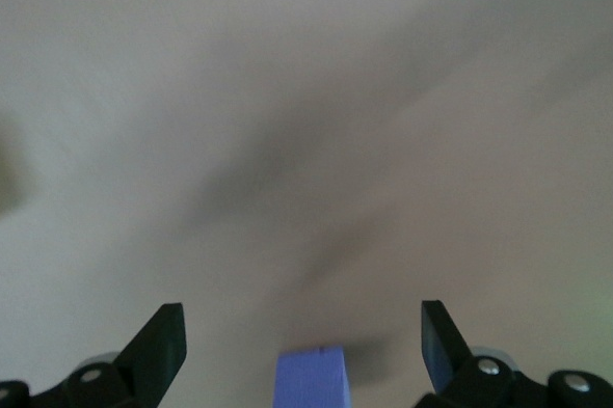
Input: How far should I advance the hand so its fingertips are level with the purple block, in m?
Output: approximately 0.158 m
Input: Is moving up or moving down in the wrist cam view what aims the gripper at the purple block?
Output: down
